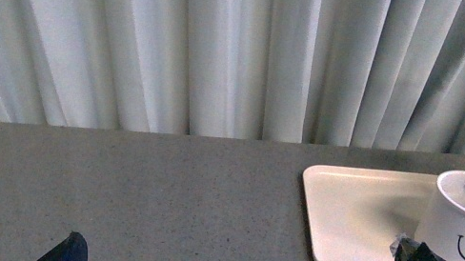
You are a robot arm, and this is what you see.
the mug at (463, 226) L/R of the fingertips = right
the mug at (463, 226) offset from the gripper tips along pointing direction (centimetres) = 20.4
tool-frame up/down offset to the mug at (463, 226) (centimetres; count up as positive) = -15.8
